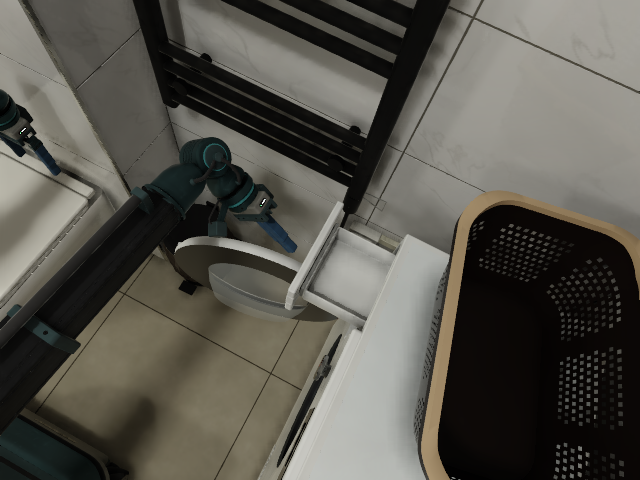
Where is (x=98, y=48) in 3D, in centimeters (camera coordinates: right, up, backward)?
(-41.5, 35.9, -79.4)

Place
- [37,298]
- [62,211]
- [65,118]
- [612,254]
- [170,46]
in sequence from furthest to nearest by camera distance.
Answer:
[62,211] > [65,118] > [170,46] > [612,254] > [37,298]

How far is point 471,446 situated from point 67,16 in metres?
0.954

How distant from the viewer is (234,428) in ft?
4.547

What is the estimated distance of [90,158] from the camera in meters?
1.042

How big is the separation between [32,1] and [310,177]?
619 millimetres

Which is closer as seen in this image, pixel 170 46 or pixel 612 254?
pixel 612 254

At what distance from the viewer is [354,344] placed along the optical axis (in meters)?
0.710

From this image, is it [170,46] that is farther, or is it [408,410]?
[170,46]

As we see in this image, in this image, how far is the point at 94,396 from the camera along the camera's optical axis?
137.2 cm

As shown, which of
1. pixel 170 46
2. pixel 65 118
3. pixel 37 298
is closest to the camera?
pixel 37 298

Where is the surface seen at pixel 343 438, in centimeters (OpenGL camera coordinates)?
(3.6, -30.3, -64.8)

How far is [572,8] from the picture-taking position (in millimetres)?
497

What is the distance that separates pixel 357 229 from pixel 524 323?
479 mm

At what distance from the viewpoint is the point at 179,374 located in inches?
56.33

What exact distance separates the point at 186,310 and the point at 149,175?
55.1 centimetres

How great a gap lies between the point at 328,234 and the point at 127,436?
1.035 meters

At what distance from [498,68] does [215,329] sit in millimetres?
1235

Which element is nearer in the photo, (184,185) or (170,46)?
(184,185)

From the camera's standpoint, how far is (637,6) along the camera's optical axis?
1.531 ft

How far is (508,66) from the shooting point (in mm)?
590

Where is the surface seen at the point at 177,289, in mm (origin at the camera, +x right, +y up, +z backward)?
(-520, -181, -1546)

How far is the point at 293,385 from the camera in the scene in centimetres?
146.4
